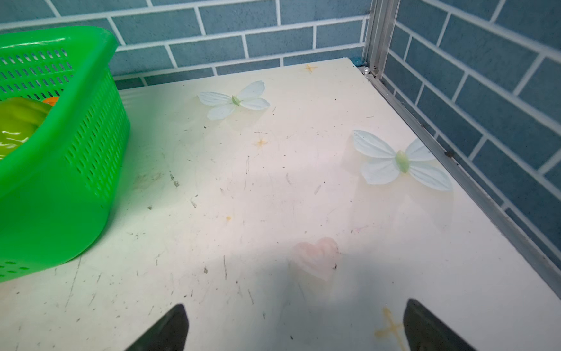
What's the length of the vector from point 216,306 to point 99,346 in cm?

7.8

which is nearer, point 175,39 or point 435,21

point 435,21

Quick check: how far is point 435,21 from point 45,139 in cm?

41.5

